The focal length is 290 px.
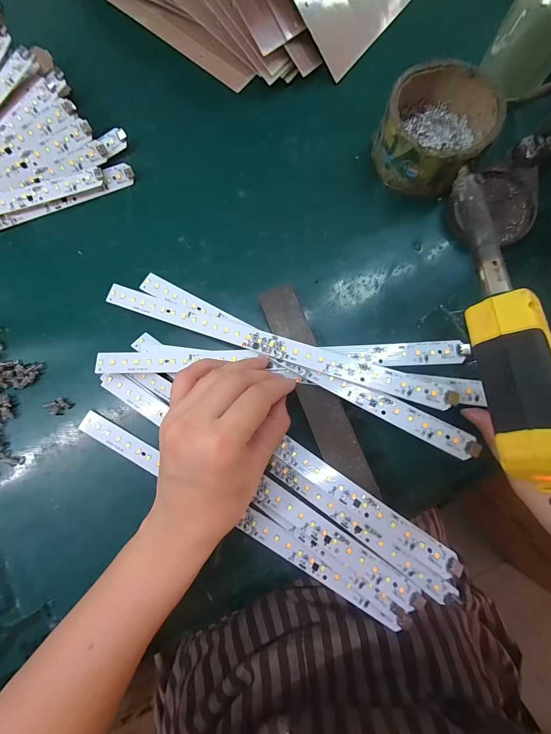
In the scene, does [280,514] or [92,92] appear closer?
[280,514]

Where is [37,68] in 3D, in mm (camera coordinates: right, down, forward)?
(-220, -277, 267)

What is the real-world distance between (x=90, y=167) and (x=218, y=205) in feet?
0.403

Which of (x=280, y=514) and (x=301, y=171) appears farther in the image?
(x=301, y=171)

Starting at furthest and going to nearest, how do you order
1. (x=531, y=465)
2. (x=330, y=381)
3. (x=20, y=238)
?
1. (x=20, y=238)
2. (x=330, y=381)
3. (x=531, y=465)

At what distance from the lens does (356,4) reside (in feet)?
0.856

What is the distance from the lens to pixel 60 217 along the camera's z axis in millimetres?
271

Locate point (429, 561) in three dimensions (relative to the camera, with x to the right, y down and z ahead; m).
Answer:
(0.099, 0.125, 0.185)

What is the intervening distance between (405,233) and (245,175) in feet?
0.511

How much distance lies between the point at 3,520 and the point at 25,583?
2.04 inches

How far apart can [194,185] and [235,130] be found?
0.225ft

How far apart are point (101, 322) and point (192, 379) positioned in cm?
12.4

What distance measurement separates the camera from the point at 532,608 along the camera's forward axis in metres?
0.563

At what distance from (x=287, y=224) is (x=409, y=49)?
0.716 ft

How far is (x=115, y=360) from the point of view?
23.4cm

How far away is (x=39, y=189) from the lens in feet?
0.858

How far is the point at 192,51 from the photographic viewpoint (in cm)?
28.8

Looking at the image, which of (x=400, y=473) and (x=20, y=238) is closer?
(x=400, y=473)

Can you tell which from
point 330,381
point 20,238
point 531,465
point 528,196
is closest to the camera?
point 531,465

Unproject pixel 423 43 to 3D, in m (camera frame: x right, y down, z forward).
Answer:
(0.146, -0.319, 0.284)

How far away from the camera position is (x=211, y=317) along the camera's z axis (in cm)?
24.0

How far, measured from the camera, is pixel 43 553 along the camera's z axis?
0.746 feet

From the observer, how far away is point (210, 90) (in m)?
0.283
